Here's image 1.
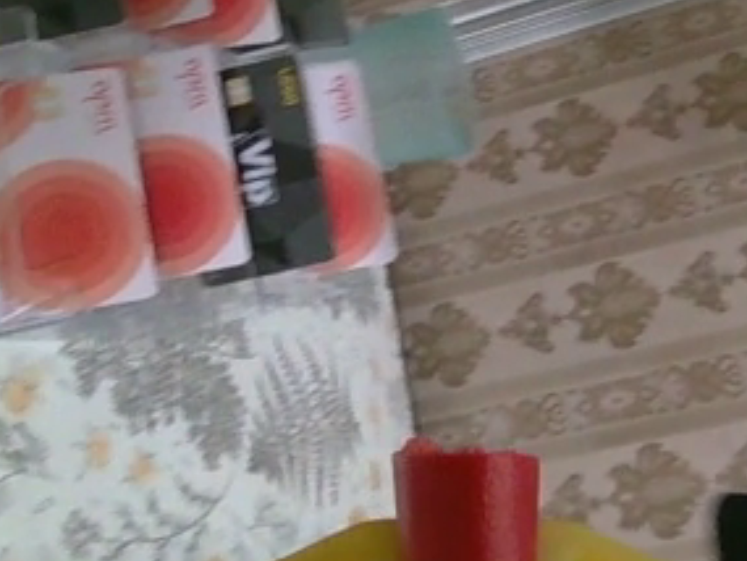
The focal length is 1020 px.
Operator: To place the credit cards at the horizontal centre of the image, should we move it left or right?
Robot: right
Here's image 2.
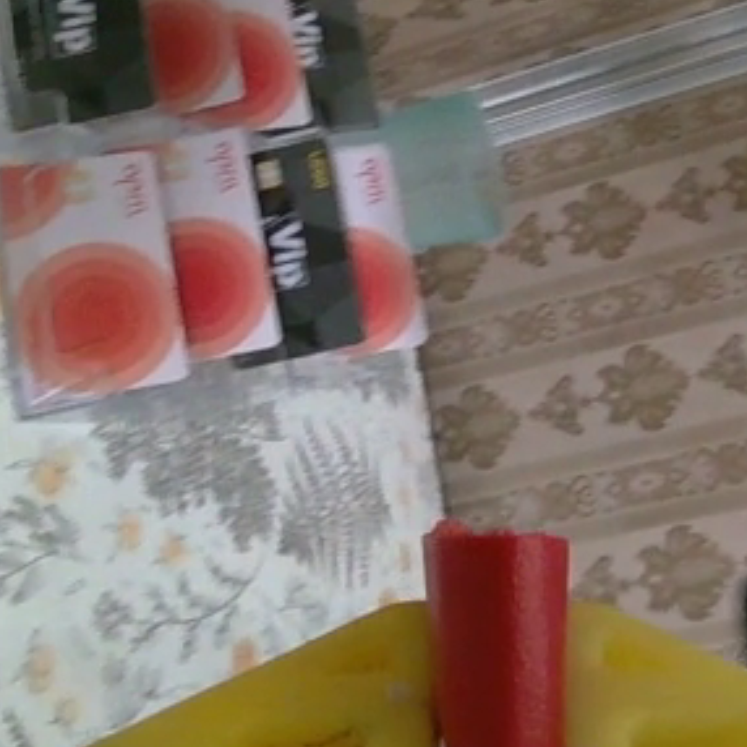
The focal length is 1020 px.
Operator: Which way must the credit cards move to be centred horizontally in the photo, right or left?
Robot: right
